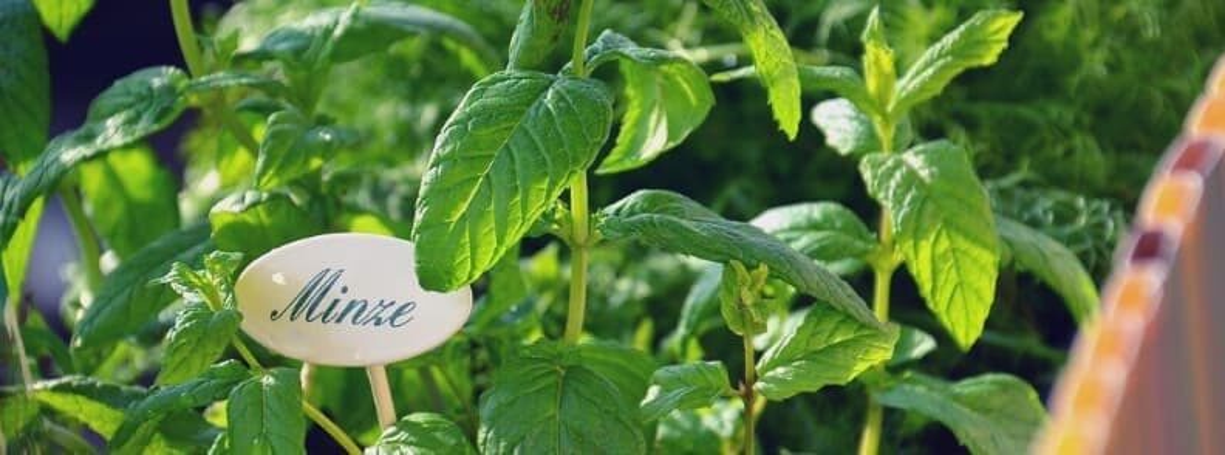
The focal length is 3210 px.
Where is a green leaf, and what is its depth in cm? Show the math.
Location: (723, 243)
Opposite edges: (614, 203), (877, 324)
Span in pixels = √((877 − 614)² + (324 − 203)²) = 289 px
Physical span ≈ 7.5 cm
Depth = focal length × physical span ÷ span in pixels = 3210 × 7.5 ÷ 289 = 83.3 cm
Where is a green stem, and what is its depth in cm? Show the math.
Location: (577, 259)
Opposite edges: (573, 342), (580, 174)
Span in pixels = √((580 − 573)² + (342 − 174)²) = 168 px
Physical span ≈ 4.5 cm
Depth = focal length × physical span ÷ span in pixels = 3210 × 4.5 ÷ 168 = 86.0 cm
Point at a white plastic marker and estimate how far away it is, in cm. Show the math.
Location: (347, 305)
Opposite edges: (235, 283), (461, 324)
Span in pixels = √((461 − 235)² + (324 − 283)²) = 230 px
Physical span ≈ 6.0 cm
Depth = focal length × physical span ÷ span in pixels = 3210 × 6.0 ÷ 230 = 83.7 cm
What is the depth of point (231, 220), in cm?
92.0
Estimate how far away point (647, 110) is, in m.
0.908
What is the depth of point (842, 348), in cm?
85.1
